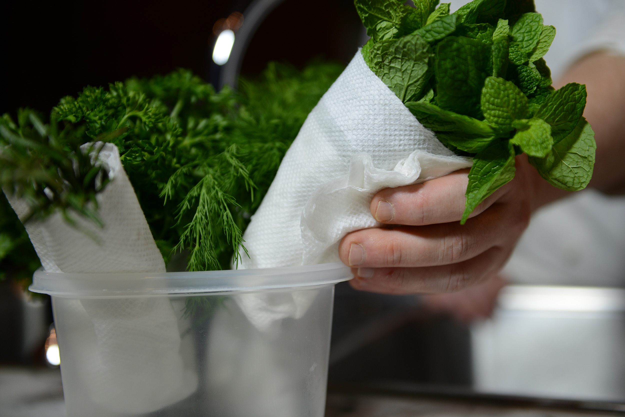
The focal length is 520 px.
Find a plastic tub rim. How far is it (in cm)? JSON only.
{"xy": [186, 282], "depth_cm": 19.2}
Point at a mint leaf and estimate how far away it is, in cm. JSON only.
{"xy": [453, 127], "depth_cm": 18.8}
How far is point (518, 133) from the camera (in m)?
0.180
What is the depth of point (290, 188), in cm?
21.5
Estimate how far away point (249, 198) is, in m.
0.249
